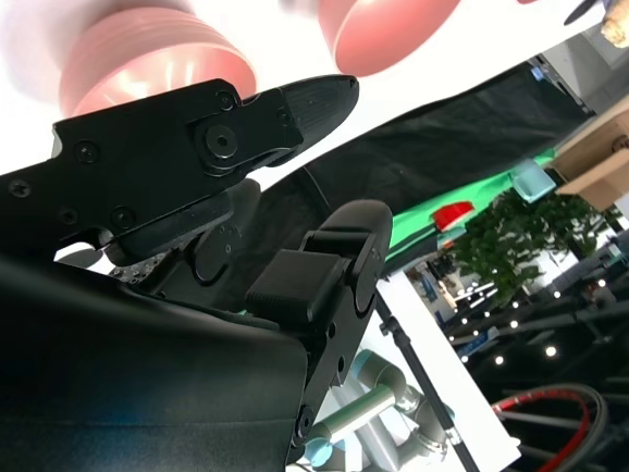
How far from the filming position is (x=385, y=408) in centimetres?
153.5

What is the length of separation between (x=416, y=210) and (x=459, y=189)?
11.3 centimetres

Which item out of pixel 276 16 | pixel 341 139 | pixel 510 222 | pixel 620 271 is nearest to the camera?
pixel 276 16

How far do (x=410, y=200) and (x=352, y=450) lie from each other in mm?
1402

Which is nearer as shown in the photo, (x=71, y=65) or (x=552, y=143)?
(x=71, y=65)

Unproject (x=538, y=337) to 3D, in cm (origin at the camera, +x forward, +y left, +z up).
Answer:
(478.5, -253.2, -115.3)

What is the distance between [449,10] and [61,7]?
266 mm

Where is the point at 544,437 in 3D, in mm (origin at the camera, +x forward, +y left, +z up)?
(4104, -2252, -1977)

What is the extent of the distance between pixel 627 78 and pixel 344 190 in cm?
142.4

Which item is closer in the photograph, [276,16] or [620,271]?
[276,16]

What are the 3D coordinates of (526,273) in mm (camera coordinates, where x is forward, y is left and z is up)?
(3481, -1736, -308)

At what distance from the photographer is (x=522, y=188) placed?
1.023 m

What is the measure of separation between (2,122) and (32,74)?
0.040 meters

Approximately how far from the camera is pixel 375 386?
1.597m

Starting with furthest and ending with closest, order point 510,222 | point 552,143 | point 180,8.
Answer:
point 510,222
point 552,143
point 180,8

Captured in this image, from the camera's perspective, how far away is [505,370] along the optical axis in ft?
16.059

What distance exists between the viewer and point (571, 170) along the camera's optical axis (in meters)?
1.889

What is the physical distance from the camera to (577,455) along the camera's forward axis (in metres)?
3.285

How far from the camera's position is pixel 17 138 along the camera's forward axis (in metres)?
0.282

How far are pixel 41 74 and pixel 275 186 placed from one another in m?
0.625

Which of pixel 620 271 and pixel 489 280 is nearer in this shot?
pixel 489 280

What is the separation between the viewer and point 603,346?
4.257 meters

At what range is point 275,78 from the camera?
39.7 centimetres
